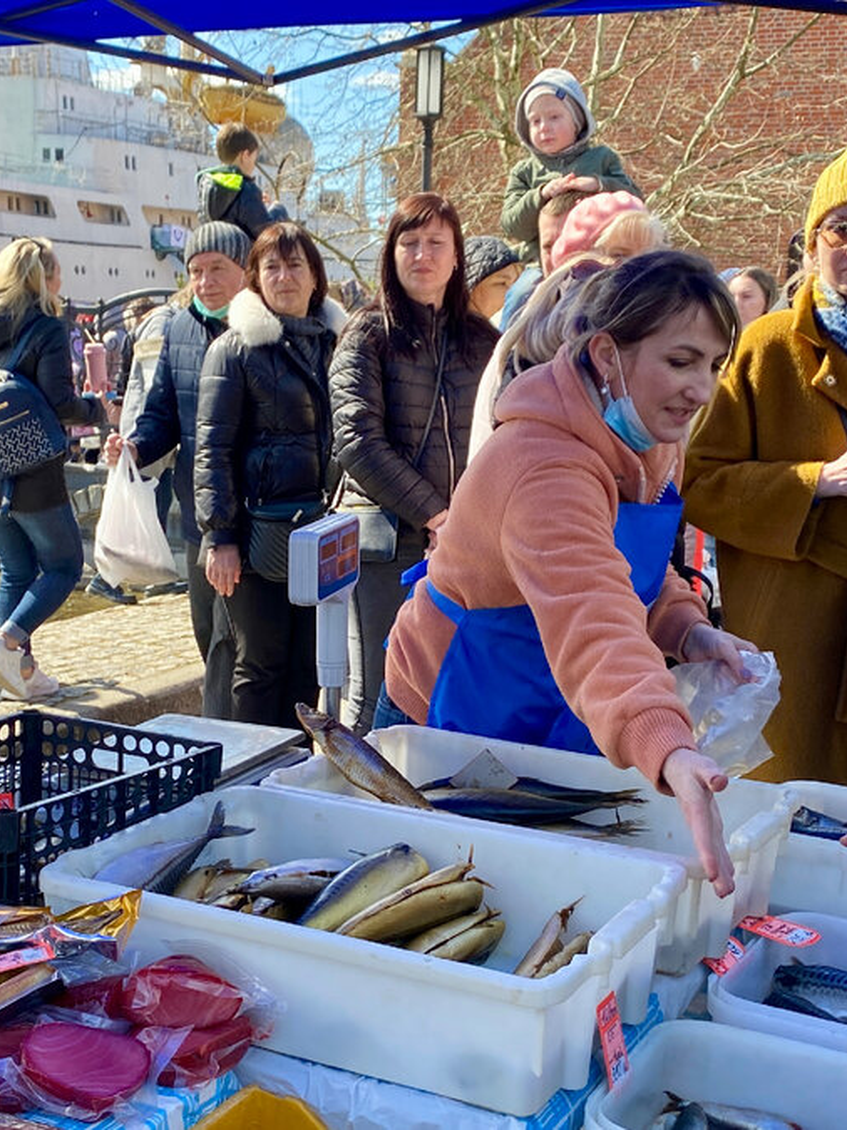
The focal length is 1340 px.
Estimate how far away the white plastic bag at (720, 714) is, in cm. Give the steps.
Edges: (742, 654), (742, 775)
Actual size ≈ 24.7 cm
Size in pixels = 775 − 654 = 121 px
Distance = focal length × actual size ÷ size in pixels = 1340 × 24.7 ÷ 121 = 273.5 cm
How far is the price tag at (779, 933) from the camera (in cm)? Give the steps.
Edges: (743, 918), (817, 942)
Actual size ≈ 12.7 cm
Size in pixels = √((817 − 743)² + (942 − 918)²) = 78 px
Distance = focal length × actual size ÷ size in pixels = 1340 × 12.7 ÷ 78 = 218.2 cm
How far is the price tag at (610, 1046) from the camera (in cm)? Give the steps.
Edges: (603, 996), (620, 1082)
Actual size ≈ 11.8 cm
Size in pixels = √((620 − 603)² + (1082 − 996)²) = 88 px
Distance = focal length × actual size ÷ size in pixels = 1340 × 11.8 ÷ 88 = 179.7 cm
